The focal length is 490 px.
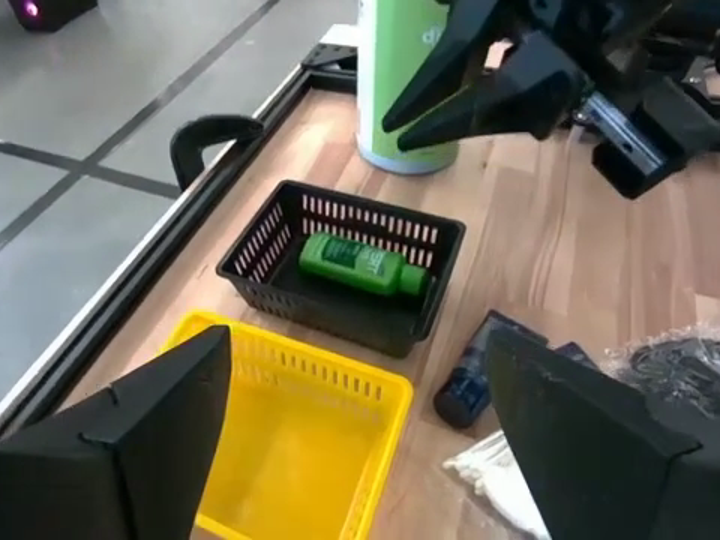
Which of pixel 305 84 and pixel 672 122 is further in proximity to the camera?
pixel 305 84

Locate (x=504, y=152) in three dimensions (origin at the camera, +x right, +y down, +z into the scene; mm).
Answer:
(148, -122, 519)

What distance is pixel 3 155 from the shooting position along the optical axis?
1.959 metres

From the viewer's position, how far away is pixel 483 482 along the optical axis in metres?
0.287

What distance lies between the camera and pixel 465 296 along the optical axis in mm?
395

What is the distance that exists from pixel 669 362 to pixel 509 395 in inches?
12.14

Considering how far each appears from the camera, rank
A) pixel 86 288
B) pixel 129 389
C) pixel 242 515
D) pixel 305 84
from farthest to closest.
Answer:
pixel 86 288 > pixel 305 84 > pixel 242 515 > pixel 129 389

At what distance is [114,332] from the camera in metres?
0.365

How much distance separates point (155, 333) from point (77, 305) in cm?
128.0

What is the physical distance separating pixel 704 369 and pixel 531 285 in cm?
12.2

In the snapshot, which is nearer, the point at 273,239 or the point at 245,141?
the point at 273,239

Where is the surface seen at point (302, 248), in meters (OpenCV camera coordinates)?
(-0.051, -0.019, 0.424)

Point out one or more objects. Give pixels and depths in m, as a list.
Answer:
- black bin [269, 248]: 0.394 m

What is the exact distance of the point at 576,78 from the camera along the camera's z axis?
0.217 m

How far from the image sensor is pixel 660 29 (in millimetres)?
454

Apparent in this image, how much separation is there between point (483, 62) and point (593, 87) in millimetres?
53

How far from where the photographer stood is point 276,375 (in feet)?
1.059

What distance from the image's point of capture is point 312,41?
2611 mm
